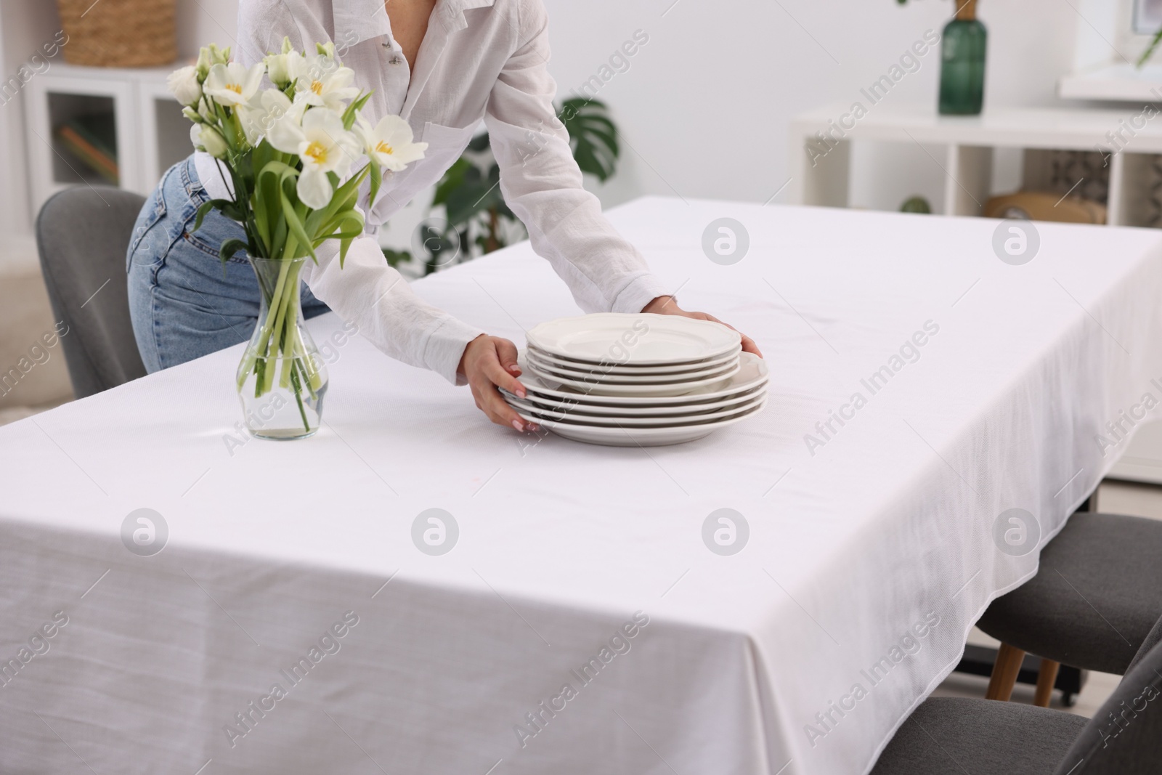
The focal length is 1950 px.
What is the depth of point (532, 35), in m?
2.515
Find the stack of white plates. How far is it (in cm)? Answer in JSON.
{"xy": [637, 378], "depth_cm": 202.4}
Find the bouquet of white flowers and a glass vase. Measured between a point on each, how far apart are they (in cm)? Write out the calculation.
Bouquet of white flowers: pixel (287, 197), depth ≈ 197.2 cm
Glass vase: pixel (282, 359), depth ≈ 203.6 cm
Gap across the image ≈ 16.4 cm
Depth gap = 203.6 - 197.2 = 6.4 cm
Straight-line distance = √(gap across the image² + depth gap²) = √(16.4² + 6.4²) = 17.6 cm
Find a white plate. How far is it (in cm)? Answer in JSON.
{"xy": [633, 410], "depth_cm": 201.0}
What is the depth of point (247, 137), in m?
1.951
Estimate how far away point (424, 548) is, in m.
1.781
